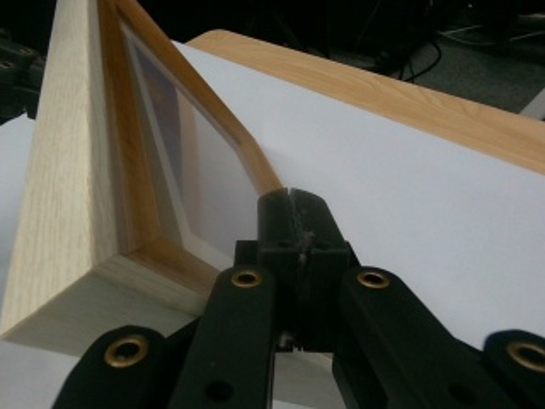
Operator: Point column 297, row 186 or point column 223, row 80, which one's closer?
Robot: point column 297, row 186
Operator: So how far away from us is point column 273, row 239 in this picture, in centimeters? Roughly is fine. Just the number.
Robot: 8
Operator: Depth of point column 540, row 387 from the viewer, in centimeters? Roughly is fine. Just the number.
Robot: 5
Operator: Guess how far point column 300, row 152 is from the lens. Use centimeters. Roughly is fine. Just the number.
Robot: 35
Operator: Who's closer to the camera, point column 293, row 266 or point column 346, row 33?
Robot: point column 293, row 266
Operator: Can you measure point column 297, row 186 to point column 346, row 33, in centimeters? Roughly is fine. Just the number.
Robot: 143
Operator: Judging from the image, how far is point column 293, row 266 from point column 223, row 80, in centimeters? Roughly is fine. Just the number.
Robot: 42
